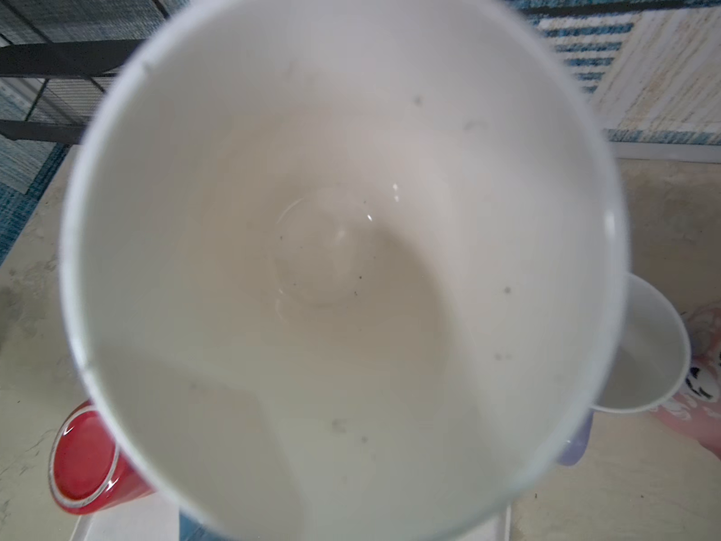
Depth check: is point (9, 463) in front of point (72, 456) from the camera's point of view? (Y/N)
N

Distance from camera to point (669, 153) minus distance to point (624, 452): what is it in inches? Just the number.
3.5

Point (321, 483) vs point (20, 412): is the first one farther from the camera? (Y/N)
N

